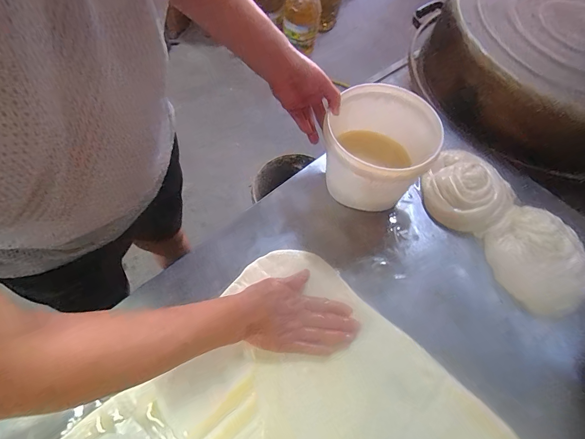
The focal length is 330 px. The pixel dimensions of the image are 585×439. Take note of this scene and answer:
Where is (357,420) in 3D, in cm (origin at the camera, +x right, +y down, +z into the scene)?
(9.1, 28.1, 46.3)

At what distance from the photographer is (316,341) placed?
1.624ft

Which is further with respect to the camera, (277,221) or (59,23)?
(277,221)

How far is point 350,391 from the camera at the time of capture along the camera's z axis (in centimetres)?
47.9

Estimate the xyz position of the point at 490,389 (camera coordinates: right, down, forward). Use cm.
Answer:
(31.3, 26.8, 51.7)

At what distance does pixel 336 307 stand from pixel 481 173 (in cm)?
38.3

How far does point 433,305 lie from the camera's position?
0.560 metres

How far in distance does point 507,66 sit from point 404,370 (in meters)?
0.624

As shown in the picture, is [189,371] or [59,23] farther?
[189,371]

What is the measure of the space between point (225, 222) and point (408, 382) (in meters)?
1.351

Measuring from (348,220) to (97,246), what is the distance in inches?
18.22

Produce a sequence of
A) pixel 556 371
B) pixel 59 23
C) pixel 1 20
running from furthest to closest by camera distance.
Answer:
pixel 556 371 > pixel 59 23 > pixel 1 20

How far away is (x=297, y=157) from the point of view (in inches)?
48.18

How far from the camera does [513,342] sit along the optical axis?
53.2cm

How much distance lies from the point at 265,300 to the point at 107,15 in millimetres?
371

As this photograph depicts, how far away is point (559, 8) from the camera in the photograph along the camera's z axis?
0.760 meters

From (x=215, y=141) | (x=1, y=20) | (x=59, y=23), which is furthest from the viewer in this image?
(x=215, y=141)

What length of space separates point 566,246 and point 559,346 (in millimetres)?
166

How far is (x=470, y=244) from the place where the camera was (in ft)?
1.970

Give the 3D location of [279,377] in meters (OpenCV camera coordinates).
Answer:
(-0.019, 0.231, 0.485)

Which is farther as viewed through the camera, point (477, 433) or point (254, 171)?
point (254, 171)

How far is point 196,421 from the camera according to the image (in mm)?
463

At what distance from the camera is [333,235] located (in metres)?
0.606
